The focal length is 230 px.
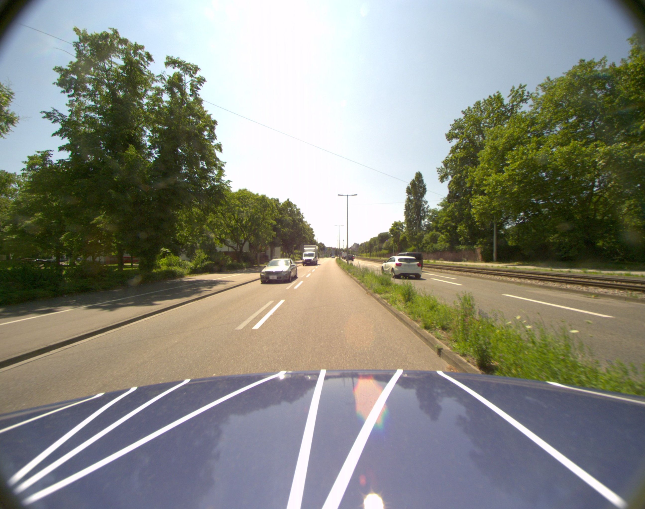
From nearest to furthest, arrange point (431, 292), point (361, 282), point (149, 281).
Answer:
point (431, 292) → point (361, 282) → point (149, 281)

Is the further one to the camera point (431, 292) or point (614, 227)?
point (614, 227)

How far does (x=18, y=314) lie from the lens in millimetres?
6412

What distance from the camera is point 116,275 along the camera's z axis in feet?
35.1

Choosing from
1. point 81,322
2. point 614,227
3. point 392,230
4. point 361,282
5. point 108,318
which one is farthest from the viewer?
point 392,230

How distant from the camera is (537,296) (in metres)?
9.01

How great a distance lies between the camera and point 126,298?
8837mm

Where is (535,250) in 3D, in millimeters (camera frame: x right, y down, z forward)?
(29122, -941, 31184)

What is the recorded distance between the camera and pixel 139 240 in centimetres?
1294

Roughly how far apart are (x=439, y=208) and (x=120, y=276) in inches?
2865

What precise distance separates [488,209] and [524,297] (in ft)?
77.2

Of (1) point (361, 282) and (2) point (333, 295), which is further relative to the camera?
(1) point (361, 282)

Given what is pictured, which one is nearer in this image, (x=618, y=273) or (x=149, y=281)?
(x=149, y=281)

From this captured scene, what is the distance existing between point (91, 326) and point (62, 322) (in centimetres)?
111

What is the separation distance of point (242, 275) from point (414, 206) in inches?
2092

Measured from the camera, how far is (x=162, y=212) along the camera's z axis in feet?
43.0

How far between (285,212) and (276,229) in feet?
22.7

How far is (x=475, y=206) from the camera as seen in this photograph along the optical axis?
28.4 meters

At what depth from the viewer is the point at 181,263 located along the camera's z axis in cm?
1693

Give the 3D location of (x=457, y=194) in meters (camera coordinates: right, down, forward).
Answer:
(27.78, -12.93, 47.11)

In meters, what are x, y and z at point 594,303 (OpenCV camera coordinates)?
(9.21, 1.59, 7.71)

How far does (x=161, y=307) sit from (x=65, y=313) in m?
2.37

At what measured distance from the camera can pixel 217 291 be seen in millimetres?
10466
